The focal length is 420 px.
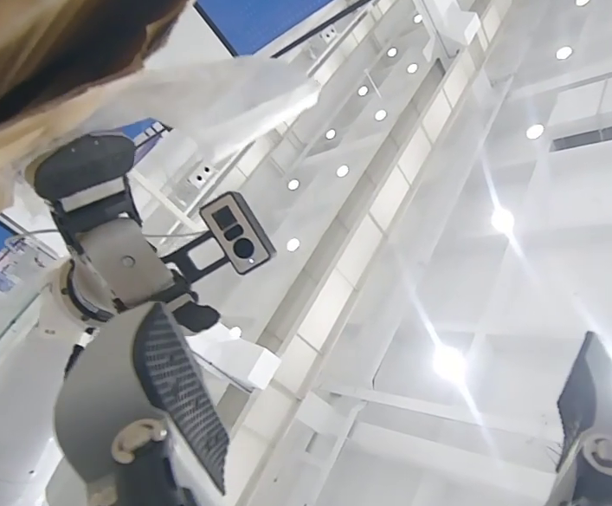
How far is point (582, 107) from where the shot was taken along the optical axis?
5113mm

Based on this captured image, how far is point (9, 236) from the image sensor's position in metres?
5.384

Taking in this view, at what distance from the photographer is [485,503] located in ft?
11.016

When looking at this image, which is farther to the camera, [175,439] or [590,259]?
[590,259]

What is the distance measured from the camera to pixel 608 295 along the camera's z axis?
381.0 centimetres

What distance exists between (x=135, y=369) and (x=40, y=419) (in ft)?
1.093

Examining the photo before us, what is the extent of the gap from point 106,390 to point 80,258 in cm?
24.5

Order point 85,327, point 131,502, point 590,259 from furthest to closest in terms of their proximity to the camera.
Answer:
1. point 590,259
2. point 85,327
3. point 131,502

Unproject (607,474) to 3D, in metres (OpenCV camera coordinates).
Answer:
(0.055, 0.041, 0.063)

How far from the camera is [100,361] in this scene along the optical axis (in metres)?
0.093

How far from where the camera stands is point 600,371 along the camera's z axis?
0.090 m

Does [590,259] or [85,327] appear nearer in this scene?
[85,327]

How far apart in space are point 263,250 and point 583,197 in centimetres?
535.8

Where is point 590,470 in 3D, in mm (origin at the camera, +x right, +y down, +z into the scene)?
(53, 40, 64)

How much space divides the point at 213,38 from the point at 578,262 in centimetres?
406.0

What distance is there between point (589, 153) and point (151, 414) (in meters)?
5.985

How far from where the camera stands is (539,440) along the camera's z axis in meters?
3.426

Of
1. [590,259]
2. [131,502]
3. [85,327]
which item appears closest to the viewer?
[131,502]

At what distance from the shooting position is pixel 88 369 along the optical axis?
0.302 feet

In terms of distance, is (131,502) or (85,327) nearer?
(131,502)

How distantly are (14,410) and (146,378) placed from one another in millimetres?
341

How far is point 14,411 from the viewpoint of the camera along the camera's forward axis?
0.346 m

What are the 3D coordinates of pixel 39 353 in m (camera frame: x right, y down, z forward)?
(-0.211, 0.080, 0.351)
